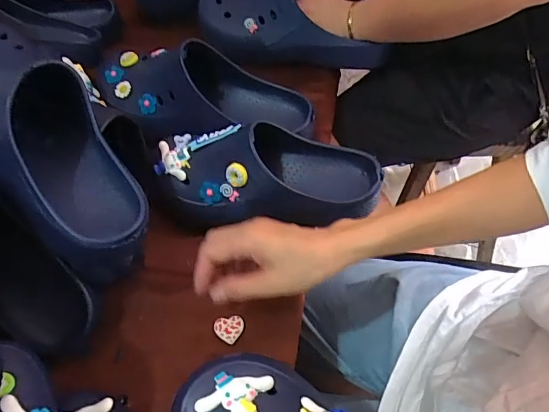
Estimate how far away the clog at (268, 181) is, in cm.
48.8
